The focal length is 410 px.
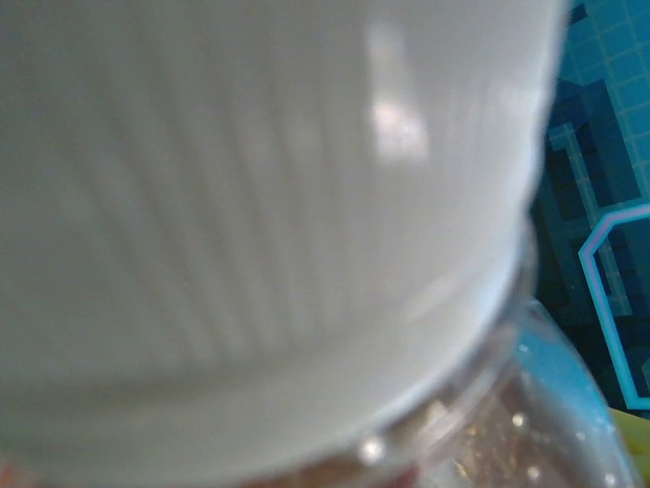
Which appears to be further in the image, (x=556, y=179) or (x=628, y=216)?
(x=556, y=179)

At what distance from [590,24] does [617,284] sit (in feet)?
1.204

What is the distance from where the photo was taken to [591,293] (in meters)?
0.607

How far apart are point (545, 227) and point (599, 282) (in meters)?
0.108

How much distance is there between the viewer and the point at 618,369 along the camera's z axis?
600 millimetres

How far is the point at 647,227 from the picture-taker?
1.810ft

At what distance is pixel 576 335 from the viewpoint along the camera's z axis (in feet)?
2.067

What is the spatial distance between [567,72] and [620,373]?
449mm

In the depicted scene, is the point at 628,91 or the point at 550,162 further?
the point at 550,162

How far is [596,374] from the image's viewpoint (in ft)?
2.039

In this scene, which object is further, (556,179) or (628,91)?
(556,179)

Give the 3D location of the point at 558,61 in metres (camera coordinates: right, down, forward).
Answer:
(0.339, -0.265, 0.582)

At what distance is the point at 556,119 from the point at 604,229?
176 mm

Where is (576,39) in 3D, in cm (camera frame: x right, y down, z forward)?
(35.4, -28.9, 56.4)

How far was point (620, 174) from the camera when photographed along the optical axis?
22.09 inches

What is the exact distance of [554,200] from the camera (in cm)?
61.8

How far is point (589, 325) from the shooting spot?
61.5 centimetres

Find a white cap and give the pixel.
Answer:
[255, 200]
